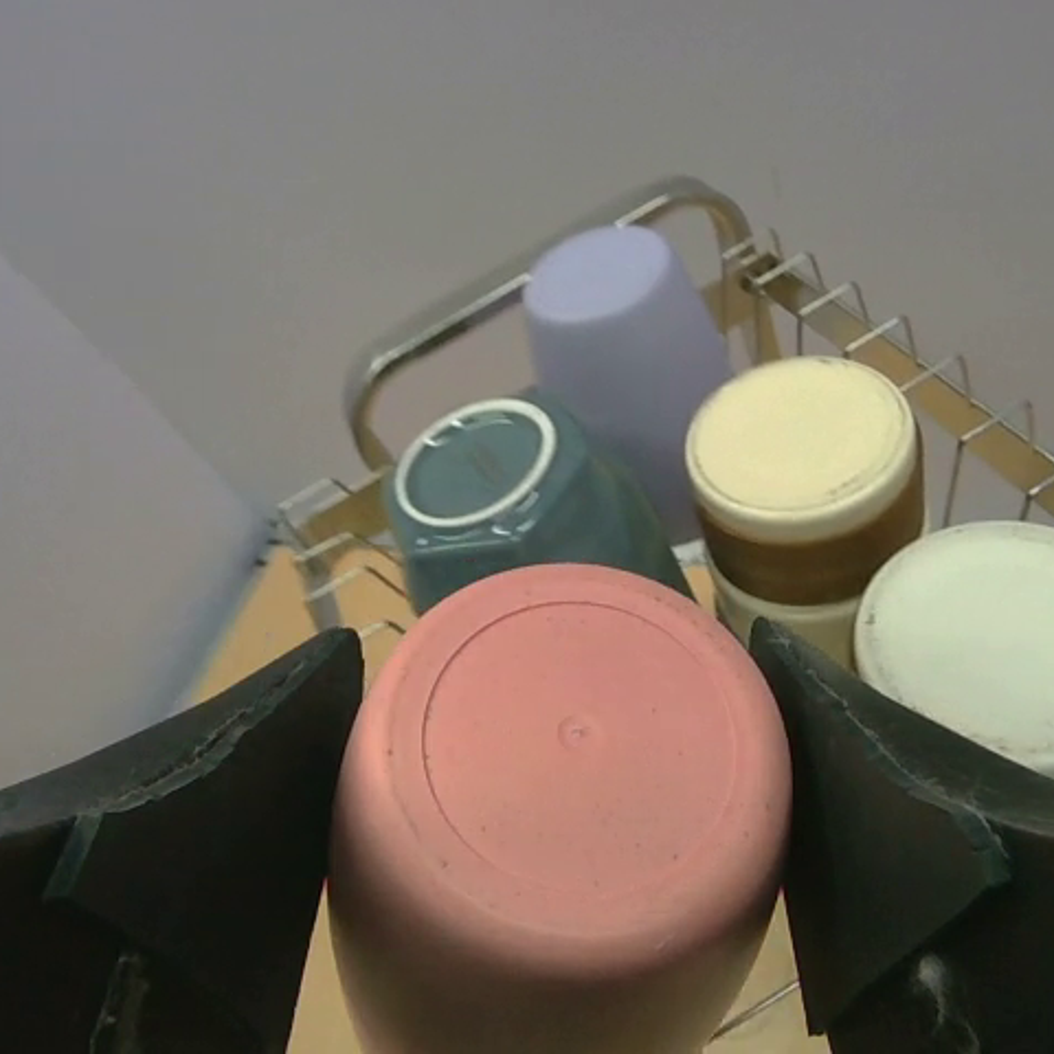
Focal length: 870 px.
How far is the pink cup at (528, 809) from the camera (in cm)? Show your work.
Physical span: about 5.2 cm
Opposite edges: (337, 809), (789, 809)
Span in the image = 789 - 337 = 452 px
Depth = focal length * physical span / span in the image = 870 * 5.2 / 452 = 10.0 cm
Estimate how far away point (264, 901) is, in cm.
10.1
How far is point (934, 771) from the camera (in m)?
0.08
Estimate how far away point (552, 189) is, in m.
0.53
